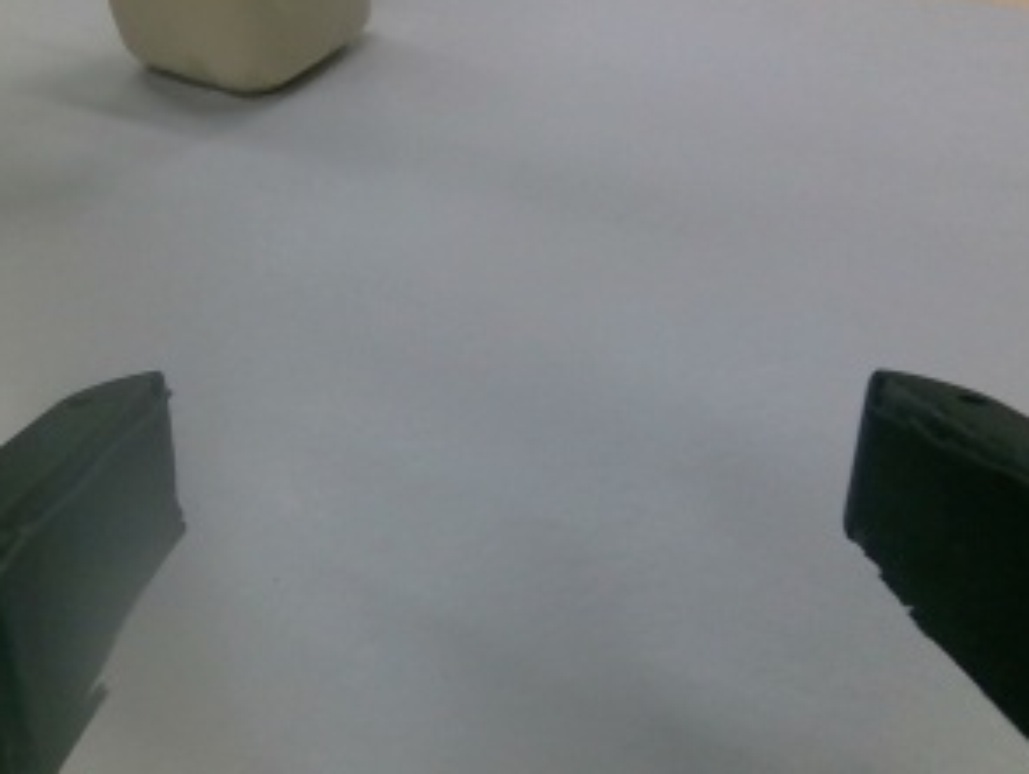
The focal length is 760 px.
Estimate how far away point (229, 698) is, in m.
0.13
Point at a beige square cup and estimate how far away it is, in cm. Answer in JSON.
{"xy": [236, 5], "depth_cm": 25.2}
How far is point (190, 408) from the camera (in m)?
0.18
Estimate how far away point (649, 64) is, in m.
0.29
